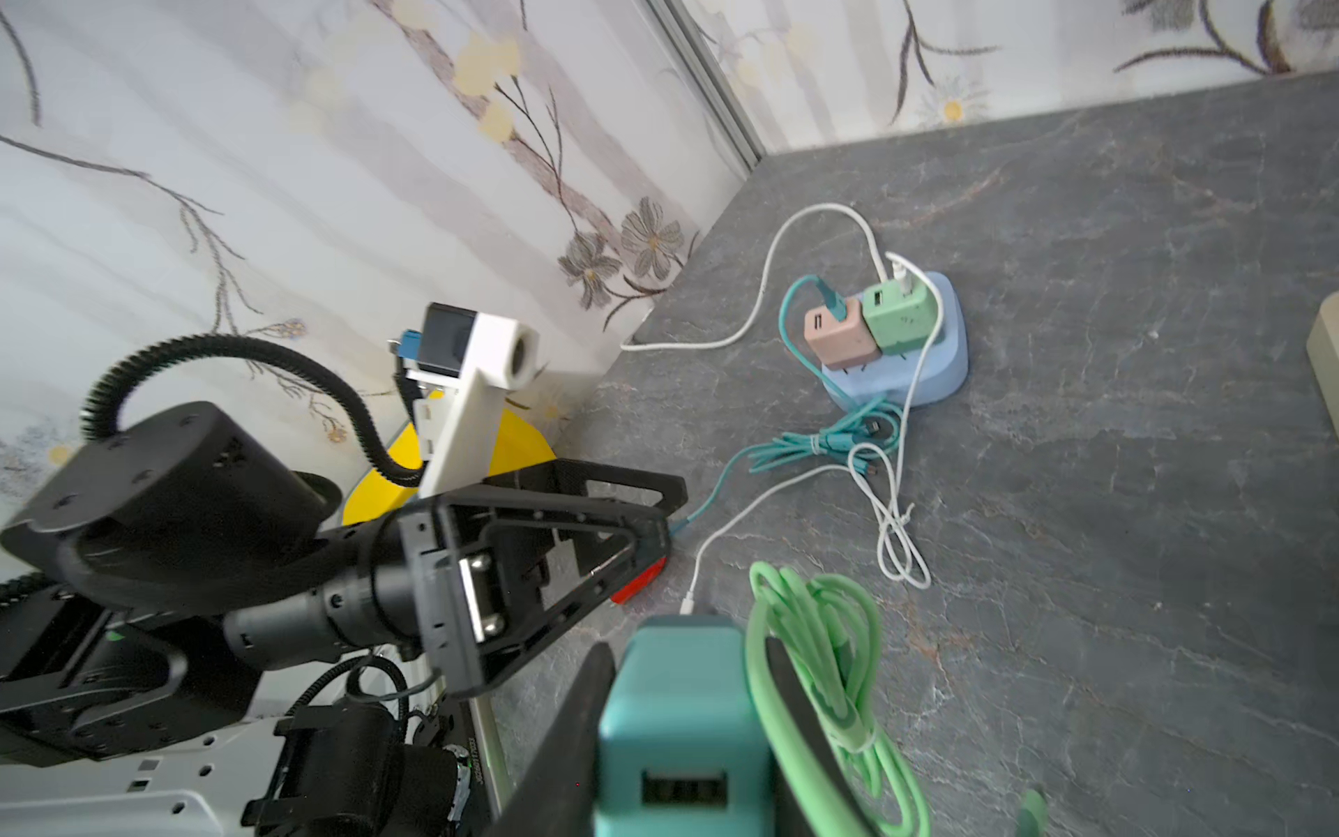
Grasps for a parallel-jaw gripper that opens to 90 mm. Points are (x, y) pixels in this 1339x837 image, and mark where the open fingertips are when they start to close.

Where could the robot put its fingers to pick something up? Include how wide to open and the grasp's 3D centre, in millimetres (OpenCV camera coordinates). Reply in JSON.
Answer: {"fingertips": [[790, 328], [916, 247]], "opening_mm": 90, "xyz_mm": [114, -72, 316]}

